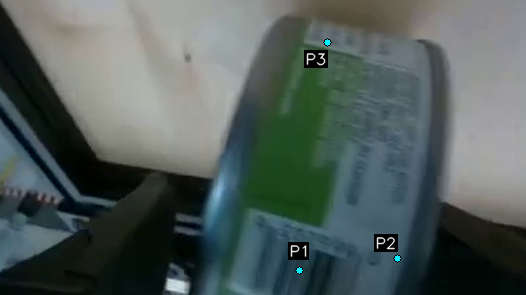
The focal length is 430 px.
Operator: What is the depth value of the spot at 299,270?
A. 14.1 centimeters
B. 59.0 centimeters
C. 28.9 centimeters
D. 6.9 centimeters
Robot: D
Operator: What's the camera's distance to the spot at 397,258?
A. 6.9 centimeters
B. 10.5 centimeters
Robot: A
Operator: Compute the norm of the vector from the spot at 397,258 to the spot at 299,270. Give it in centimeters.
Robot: 1.5 centimeters
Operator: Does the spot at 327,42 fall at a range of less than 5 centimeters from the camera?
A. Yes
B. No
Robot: B
